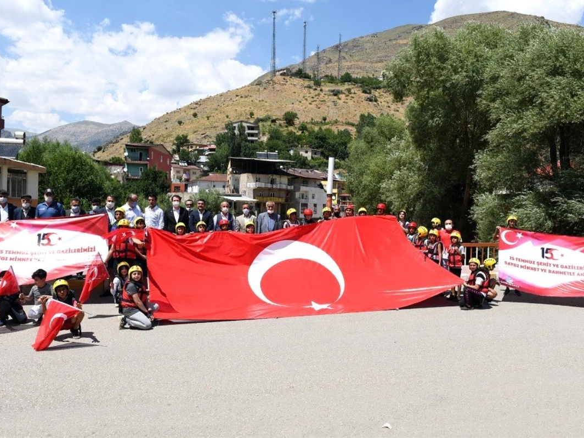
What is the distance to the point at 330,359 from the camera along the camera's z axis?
23.2ft

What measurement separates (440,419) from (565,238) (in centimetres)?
822

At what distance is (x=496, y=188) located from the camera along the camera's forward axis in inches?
938

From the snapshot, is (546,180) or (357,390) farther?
(546,180)

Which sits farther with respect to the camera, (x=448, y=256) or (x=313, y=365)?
(x=448, y=256)

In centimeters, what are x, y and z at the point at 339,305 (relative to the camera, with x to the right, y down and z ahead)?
(91, 167, 1051)

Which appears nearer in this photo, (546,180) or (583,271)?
(583,271)

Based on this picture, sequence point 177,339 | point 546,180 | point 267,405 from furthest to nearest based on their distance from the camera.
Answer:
point 546,180, point 177,339, point 267,405

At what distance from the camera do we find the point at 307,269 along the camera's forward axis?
1102 cm

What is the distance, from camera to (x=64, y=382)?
232 inches

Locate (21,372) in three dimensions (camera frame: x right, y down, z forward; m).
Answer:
(-3.13, 1.78, 6.25)

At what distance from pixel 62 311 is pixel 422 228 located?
330 inches

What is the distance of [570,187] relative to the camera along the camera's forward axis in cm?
1916

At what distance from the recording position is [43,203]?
1214 cm

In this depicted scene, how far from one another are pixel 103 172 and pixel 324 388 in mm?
71493

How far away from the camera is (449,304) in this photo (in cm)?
1162

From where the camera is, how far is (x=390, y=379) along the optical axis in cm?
630

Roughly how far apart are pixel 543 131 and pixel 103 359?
18339 mm

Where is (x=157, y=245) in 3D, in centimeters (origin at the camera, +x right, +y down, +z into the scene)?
(-251, 49, 1012)

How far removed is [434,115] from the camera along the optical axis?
2828cm

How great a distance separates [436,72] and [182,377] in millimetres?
24526

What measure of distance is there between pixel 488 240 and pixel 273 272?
15.0m

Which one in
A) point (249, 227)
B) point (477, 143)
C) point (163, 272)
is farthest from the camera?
point (477, 143)
